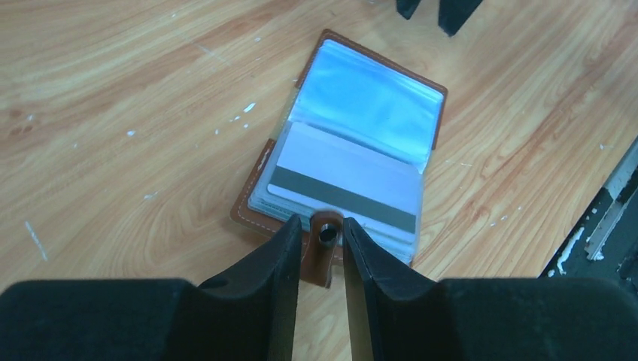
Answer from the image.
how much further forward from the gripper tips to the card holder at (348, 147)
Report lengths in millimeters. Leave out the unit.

64

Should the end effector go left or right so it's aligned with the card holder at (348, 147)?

right

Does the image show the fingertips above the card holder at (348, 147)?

no

